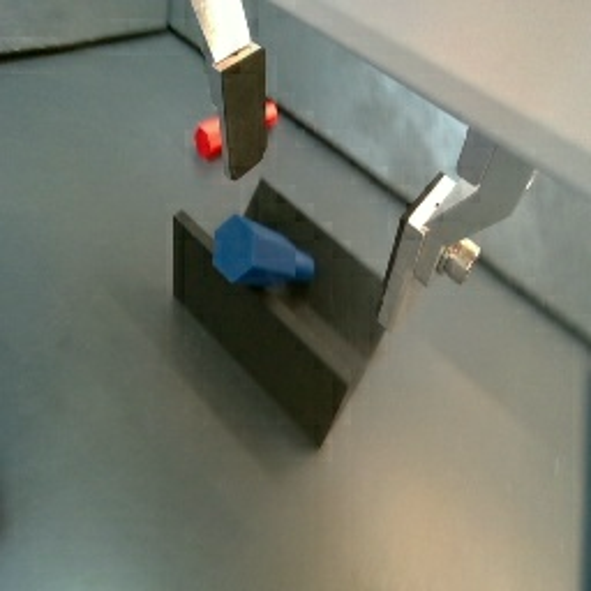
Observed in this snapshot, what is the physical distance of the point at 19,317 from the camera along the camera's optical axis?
20.2 centimetres

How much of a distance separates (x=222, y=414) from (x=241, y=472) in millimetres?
27

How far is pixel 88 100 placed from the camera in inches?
13.39

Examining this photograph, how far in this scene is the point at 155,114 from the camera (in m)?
0.35

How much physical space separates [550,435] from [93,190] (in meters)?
0.36

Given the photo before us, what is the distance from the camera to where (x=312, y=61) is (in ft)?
1.34

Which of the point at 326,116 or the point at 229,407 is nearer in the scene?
the point at 229,407

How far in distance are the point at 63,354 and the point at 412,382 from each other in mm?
213

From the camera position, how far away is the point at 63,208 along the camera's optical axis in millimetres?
256

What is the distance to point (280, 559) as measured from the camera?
167 millimetres

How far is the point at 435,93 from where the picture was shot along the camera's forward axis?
69 mm

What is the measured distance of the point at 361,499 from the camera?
19.2 cm

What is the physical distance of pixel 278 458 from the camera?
0.19m

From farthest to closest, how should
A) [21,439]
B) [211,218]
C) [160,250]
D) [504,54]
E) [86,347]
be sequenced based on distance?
[211,218] > [160,250] > [86,347] > [21,439] > [504,54]

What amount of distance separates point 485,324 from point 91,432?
28.9 centimetres

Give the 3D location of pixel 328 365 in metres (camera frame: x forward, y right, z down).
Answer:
(0.173, 0.019, 0.024)

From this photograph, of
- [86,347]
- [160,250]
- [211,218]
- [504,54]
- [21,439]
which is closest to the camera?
[504,54]

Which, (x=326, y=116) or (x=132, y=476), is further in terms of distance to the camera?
(x=326, y=116)

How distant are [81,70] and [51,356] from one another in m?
0.28

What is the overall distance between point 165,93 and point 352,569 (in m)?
0.37

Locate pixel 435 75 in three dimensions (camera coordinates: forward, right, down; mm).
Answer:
(68, 28, -32)

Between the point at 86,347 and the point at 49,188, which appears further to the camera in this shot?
the point at 49,188

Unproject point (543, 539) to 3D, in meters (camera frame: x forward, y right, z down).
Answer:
(0.204, 0.145, 0.103)
